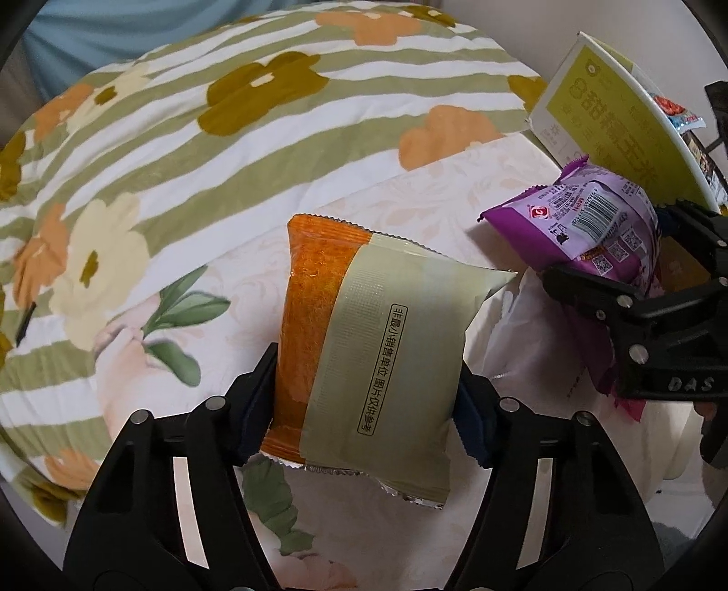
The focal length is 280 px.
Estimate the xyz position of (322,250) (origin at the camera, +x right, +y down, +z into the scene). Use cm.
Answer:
(-1.5, -1.0, 10.2)

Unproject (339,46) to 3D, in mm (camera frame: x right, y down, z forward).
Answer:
(-58, -537, 482)

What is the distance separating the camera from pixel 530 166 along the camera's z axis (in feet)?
0.651

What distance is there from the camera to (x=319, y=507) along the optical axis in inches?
4.14

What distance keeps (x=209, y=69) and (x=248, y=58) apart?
91 millimetres

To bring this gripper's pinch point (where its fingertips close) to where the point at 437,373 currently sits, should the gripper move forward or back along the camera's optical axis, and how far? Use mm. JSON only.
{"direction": "back", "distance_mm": 45}

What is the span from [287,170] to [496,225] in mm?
315

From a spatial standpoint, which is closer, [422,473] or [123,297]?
[422,473]

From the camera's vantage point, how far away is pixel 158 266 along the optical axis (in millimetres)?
313

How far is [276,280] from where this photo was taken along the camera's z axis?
0.469ft

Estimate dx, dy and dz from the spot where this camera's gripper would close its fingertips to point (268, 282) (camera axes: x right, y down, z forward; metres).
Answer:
(-0.050, -0.033, 0.012)

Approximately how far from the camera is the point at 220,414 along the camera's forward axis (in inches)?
2.63

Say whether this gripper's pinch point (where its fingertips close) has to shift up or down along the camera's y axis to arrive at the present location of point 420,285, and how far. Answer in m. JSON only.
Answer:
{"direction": "up", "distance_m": 0.032}

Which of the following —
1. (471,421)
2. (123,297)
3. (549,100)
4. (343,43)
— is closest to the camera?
(471,421)

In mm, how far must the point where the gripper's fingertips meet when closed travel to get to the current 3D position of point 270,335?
46

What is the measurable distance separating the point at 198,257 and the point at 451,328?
1.117ft

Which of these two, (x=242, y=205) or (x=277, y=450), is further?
(x=242, y=205)

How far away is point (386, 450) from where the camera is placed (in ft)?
0.264

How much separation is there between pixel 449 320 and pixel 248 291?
0.338 ft

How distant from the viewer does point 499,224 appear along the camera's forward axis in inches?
5.27

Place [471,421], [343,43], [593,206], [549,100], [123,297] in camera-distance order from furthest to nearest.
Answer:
[343,43]
[123,297]
[549,100]
[593,206]
[471,421]

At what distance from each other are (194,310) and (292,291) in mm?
81

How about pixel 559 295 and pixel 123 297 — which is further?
pixel 123 297

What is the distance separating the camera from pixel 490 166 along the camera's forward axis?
0.195 m

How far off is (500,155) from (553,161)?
0.065m

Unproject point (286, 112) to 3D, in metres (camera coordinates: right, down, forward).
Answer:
(-0.128, -0.273, 0.393)

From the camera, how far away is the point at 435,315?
3.56 inches
